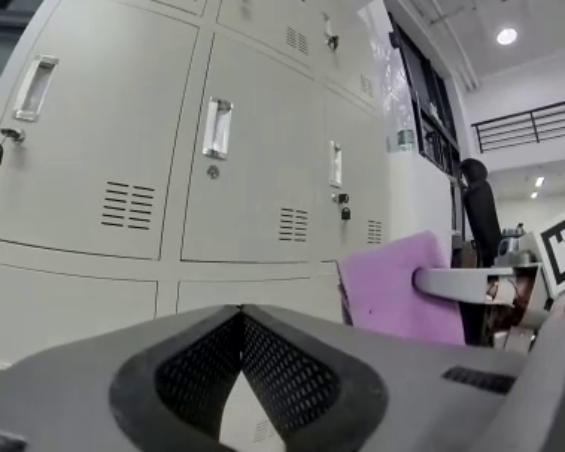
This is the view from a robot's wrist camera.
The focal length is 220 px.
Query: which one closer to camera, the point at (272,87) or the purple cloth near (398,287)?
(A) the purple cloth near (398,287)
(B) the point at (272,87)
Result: A
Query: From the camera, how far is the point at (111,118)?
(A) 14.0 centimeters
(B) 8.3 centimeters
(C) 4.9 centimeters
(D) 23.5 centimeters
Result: D
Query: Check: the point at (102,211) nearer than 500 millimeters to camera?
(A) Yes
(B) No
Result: A
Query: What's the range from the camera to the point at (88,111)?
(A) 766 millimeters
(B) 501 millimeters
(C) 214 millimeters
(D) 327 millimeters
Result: C
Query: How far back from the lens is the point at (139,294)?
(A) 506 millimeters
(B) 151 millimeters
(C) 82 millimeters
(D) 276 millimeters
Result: D
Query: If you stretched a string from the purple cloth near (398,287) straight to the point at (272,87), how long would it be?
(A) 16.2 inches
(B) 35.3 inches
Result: A
